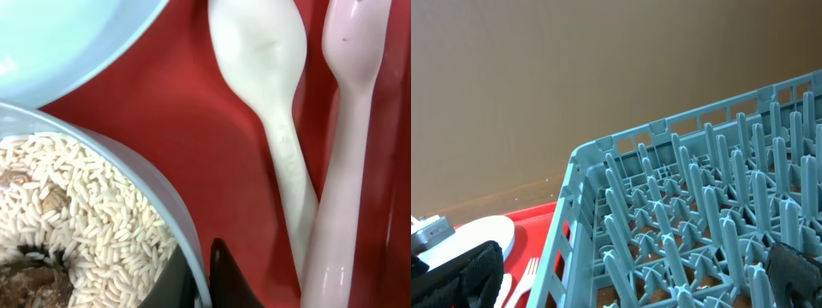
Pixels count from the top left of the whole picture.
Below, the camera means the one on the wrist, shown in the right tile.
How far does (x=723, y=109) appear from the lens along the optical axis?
18.80 inches

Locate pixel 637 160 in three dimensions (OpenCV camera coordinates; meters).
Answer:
(0.038, 0.011, 0.496)

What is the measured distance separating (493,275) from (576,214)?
10.67 inches

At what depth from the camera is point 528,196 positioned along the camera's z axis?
1.992ft

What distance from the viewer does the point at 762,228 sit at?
0.295m

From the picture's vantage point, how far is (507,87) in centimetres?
58.4

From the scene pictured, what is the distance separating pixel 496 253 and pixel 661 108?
1.744ft

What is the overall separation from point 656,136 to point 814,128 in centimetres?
24.9

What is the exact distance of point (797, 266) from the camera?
7.5 centimetres

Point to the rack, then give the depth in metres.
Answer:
(707, 171), 0.418 metres

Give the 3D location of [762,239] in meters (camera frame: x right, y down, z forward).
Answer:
(0.160, 0.093, 0.293)

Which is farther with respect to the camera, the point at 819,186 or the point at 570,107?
the point at 570,107

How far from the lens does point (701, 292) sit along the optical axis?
261mm

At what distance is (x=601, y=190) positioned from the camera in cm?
49.0

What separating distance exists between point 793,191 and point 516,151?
546 millimetres

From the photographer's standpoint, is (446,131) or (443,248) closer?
(443,248)

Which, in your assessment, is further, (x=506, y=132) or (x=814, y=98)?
(x=506, y=132)

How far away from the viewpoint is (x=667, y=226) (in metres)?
0.289
